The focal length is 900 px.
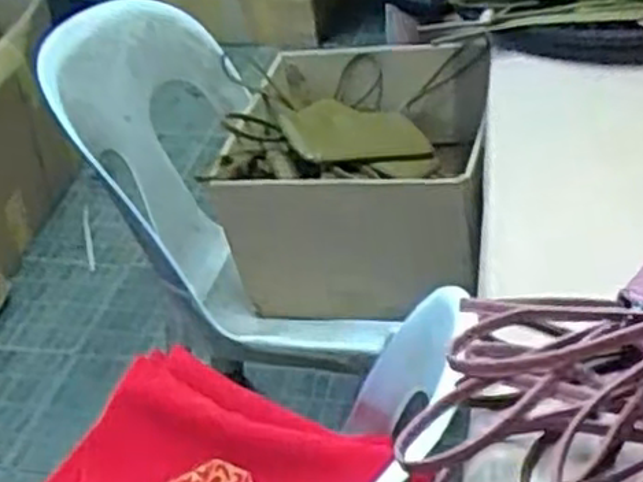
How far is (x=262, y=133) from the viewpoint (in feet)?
4.062

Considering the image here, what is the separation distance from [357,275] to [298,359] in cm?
14.3

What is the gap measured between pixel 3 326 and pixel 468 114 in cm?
113.7

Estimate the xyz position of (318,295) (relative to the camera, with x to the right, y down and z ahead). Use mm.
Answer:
(-3, 79, 1303)

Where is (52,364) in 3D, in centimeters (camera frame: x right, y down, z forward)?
(-53.9, 25.1, 185.6)

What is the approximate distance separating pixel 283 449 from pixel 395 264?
0.407m

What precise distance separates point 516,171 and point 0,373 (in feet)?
4.107

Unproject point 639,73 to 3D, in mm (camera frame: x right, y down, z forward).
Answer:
(342, -181, 944)

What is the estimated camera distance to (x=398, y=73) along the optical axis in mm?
1340

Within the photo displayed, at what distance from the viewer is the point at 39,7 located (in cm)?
229.9

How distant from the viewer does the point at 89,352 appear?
1849 mm

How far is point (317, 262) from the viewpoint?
1.252m

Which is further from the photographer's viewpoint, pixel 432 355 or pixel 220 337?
pixel 220 337

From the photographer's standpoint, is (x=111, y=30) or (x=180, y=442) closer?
(x=180, y=442)

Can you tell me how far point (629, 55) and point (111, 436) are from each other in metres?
0.683

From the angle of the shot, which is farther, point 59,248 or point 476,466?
point 59,248

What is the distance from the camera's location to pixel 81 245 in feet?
7.086

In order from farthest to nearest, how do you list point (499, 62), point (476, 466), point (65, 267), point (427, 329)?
point (65, 267), point (499, 62), point (427, 329), point (476, 466)

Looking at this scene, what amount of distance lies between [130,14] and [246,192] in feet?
1.117

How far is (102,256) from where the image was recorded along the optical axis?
83.60 inches

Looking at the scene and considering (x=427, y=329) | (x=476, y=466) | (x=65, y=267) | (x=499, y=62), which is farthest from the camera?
(x=65, y=267)

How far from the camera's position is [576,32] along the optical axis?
984mm

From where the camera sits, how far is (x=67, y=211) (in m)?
2.235
